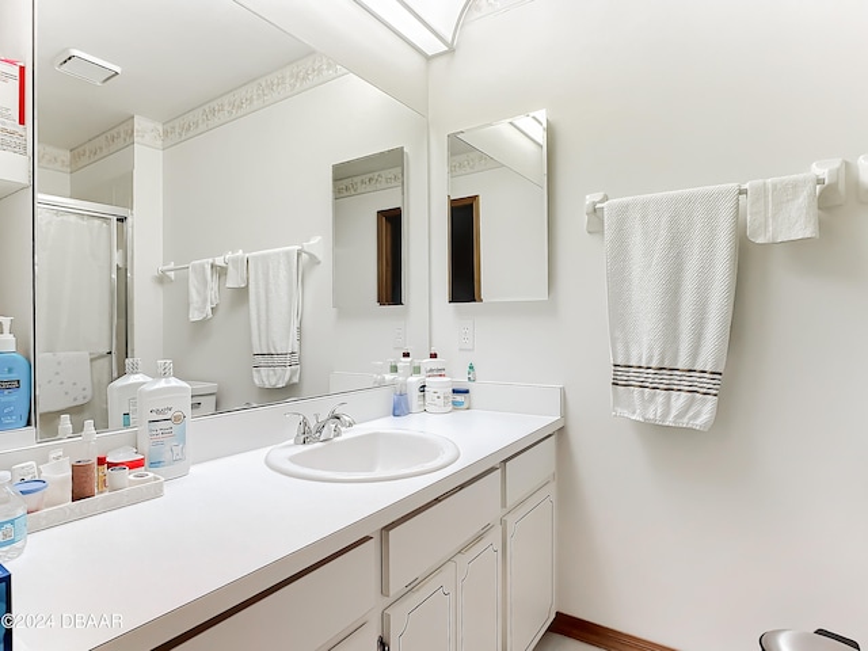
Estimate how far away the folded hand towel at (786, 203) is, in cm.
133.6
